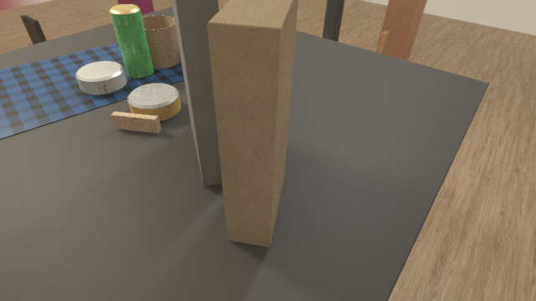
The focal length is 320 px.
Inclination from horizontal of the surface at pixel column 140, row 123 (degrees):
90
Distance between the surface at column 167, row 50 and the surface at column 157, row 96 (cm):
18.5
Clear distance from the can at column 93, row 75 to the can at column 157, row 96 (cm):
6.5
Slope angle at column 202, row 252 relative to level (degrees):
0
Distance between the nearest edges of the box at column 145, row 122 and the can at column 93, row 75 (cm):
10.7
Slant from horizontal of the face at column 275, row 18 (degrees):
0
